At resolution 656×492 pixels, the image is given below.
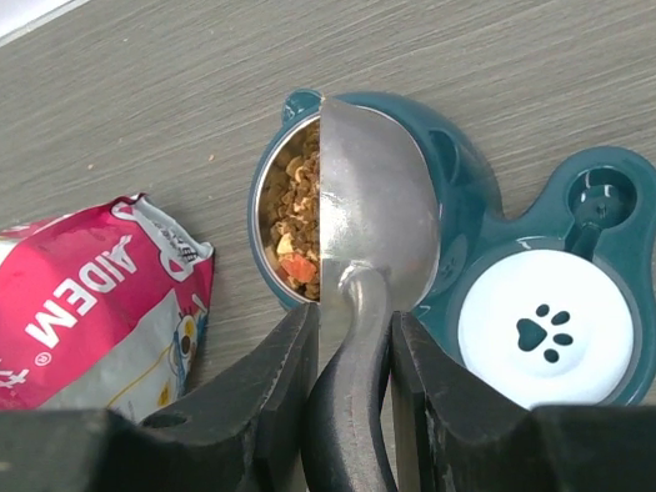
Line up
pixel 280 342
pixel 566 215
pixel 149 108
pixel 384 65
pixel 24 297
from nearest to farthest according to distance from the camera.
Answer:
1. pixel 280 342
2. pixel 566 215
3. pixel 24 297
4. pixel 384 65
5. pixel 149 108

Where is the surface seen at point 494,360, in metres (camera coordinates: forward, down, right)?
(0.296, 0.064, 0.093)

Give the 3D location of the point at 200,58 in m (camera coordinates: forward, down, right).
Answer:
(0.493, -0.167, -0.113)

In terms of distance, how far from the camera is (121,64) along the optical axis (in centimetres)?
54.2

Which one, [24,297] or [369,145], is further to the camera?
[24,297]

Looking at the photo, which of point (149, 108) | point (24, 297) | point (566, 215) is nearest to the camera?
point (566, 215)

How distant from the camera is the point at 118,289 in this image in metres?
0.327

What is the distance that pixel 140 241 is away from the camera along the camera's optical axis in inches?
14.76

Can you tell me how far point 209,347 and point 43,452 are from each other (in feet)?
1.286

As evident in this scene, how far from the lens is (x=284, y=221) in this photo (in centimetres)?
33.8

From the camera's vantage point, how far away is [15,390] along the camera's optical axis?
26.1 centimetres

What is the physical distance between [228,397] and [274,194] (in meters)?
0.265

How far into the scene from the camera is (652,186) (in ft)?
0.870

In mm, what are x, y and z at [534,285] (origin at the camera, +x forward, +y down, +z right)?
(296, 22, 116)

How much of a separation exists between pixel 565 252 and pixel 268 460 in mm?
254

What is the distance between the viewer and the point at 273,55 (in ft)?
1.491

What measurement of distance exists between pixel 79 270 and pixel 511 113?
0.284m

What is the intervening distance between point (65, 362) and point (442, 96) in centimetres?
28.3

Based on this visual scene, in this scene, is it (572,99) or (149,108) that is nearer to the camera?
(572,99)

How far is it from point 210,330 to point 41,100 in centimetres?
34.8

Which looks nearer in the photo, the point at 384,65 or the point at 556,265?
the point at 556,265

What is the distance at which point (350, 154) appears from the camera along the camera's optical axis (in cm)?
16.9

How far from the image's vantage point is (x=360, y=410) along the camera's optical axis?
0.355 feet
